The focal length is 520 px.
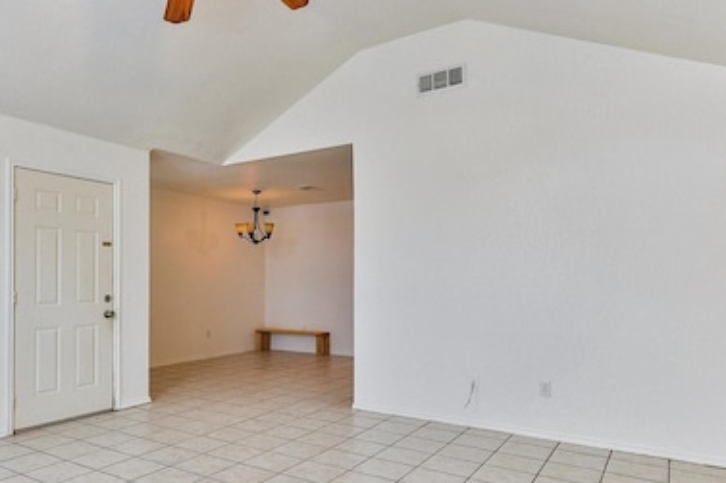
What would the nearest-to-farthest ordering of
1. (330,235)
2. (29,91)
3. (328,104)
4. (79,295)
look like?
1. (29,91)
2. (79,295)
3. (328,104)
4. (330,235)

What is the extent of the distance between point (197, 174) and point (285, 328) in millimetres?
3552

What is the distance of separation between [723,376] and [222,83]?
4083mm

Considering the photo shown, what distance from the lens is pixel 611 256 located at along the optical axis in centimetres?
402

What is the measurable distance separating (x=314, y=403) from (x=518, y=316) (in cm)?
201

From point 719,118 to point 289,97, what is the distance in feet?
10.3

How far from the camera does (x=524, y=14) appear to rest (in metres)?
4.08

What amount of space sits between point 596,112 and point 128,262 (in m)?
3.94

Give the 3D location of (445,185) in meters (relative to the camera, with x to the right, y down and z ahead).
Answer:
(0.62, -0.43, 4.55)

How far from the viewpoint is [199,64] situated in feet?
13.0

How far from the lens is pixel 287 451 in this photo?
3459 mm

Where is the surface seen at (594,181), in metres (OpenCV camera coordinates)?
(1.55, -0.38, 4.11)

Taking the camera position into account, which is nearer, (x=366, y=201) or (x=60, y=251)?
(x=60, y=251)

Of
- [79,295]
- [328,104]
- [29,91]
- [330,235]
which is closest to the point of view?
[29,91]

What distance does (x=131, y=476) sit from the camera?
9.24 ft

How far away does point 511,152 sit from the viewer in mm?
4363

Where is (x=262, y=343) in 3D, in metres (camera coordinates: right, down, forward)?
(-1.75, 1.76, 8.60)

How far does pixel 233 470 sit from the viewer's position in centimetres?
303

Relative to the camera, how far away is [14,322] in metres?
3.54

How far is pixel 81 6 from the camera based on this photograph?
303 cm

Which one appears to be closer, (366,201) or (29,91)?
(29,91)

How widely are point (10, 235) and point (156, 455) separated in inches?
79.5
